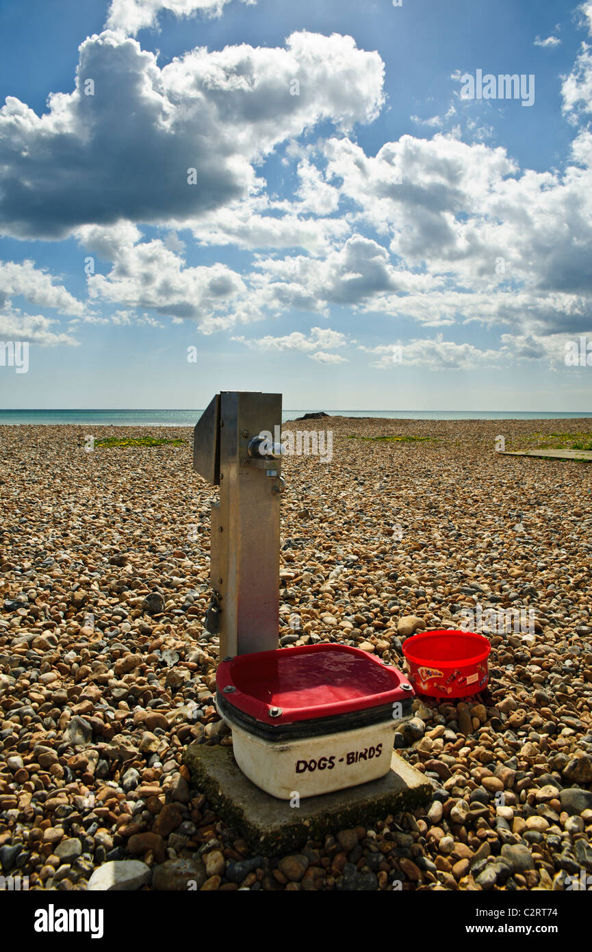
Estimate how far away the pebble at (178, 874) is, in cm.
230.9
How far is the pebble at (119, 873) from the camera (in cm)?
230.7
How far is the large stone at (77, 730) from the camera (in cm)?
317.8
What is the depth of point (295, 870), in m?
2.342
